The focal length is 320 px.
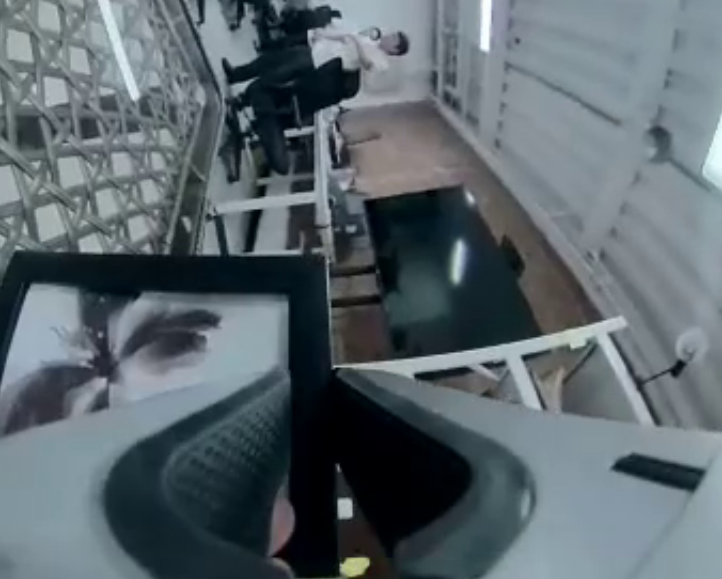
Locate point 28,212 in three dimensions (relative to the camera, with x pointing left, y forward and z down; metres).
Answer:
(0.192, 0.125, -0.034)

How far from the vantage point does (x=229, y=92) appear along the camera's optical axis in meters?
2.121

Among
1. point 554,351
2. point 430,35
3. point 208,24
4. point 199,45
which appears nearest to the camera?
point 199,45

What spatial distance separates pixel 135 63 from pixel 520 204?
3.224 metres

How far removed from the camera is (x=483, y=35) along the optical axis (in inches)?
100.44

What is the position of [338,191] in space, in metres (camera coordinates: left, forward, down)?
(0.159, 2.336, -0.734)

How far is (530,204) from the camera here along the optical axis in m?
2.696

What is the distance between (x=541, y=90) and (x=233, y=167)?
294.7 cm

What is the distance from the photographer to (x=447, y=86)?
4219mm

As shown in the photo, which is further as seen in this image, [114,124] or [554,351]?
[554,351]

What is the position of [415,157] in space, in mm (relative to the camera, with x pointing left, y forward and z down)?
(-662, 3496, -1491)

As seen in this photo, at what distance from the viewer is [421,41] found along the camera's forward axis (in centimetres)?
391.3

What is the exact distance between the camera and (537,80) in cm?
259.3

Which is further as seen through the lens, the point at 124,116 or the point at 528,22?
the point at 528,22

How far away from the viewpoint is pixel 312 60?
1.932 meters

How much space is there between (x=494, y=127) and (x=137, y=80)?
4.242 metres

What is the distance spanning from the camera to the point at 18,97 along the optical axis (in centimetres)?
10.0

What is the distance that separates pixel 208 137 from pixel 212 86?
0.299ft

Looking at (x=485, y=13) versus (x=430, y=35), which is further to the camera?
(x=430, y=35)

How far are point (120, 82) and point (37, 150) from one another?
121 millimetres

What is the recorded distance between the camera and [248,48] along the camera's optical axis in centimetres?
271.9

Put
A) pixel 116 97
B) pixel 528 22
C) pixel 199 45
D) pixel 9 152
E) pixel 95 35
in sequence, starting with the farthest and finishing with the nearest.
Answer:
1. pixel 528 22
2. pixel 199 45
3. pixel 116 97
4. pixel 95 35
5. pixel 9 152

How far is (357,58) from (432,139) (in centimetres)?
202.1
